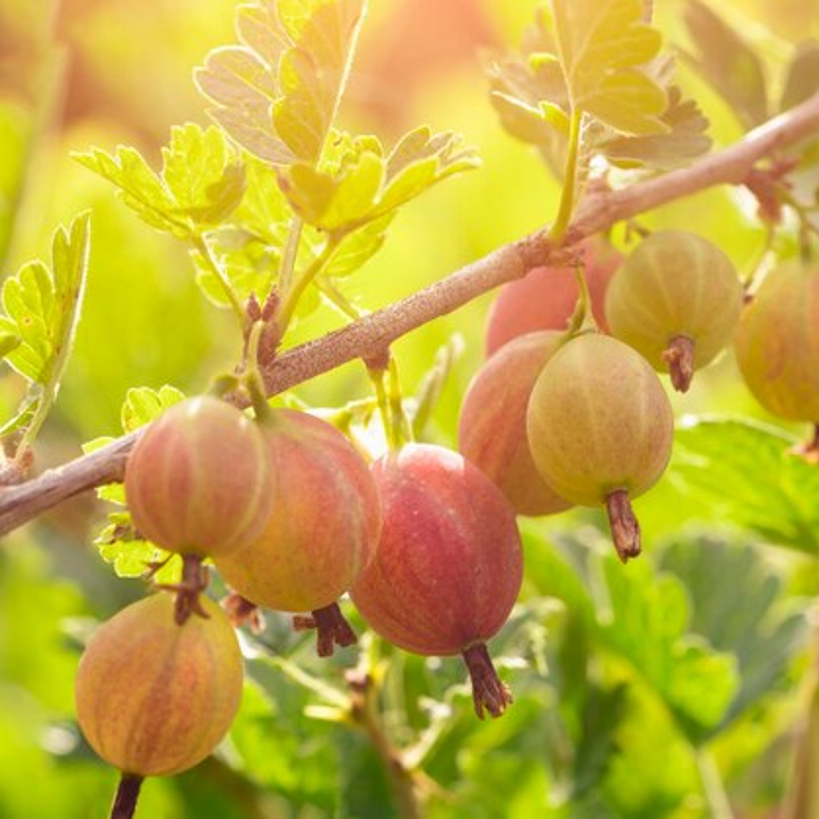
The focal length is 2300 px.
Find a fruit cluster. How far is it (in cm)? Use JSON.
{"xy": [608, 361], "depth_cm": 22.1}
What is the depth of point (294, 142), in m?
0.220
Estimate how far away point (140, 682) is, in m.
0.208
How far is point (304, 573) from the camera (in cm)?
20.7
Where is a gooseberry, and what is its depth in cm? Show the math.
Pixel: (443, 563)
Edges: (420, 445), (479, 718)
Apparent size = √((479 - 420)² + (718 - 445)²) = 279 px
True size ≈ 2.7 cm
Depth = focal length × true size / apparent size = 2300 × 2.7 / 279 = 22.3 cm
